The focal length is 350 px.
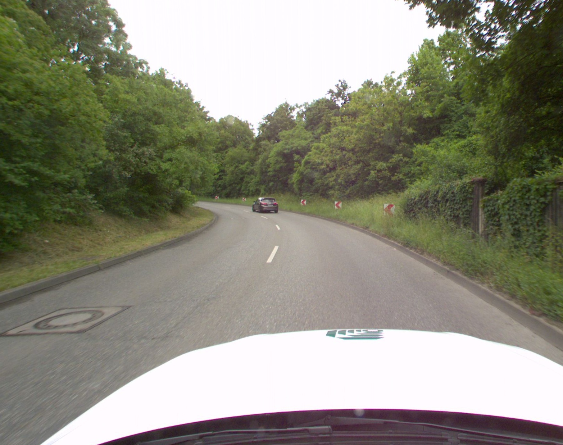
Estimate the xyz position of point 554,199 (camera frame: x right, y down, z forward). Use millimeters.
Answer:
(4628, -365, 5159)

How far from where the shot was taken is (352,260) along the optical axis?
338 inches

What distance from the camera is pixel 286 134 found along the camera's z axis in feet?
158

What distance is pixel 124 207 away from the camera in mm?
14553

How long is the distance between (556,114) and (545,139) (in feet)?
2.19

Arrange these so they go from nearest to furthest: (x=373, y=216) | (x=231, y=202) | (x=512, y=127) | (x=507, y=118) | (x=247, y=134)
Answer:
(x=507, y=118) → (x=512, y=127) → (x=373, y=216) → (x=231, y=202) → (x=247, y=134)

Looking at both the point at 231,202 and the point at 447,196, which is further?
the point at 231,202

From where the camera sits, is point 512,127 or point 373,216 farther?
point 373,216

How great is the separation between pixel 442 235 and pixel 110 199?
12.1m

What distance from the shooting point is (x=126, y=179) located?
1553 cm

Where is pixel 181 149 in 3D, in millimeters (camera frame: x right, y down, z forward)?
(-4237, -3228, 16460)

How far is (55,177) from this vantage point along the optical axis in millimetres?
8726

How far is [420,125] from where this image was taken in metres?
24.4

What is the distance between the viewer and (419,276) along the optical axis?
653 centimetres

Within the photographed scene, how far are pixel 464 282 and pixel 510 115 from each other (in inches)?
191

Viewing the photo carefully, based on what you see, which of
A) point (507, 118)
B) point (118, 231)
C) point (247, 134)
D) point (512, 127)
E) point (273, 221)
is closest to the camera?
point (507, 118)

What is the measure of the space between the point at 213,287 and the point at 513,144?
7674 mm

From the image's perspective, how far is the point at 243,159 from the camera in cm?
6039

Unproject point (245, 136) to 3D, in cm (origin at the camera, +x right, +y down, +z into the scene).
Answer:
(-647, -1659, 6949)

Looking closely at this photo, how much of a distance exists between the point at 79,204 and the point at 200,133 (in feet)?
18.7

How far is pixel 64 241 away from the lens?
35.1 ft

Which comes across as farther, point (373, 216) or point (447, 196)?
point (373, 216)

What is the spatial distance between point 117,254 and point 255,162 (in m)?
47.6
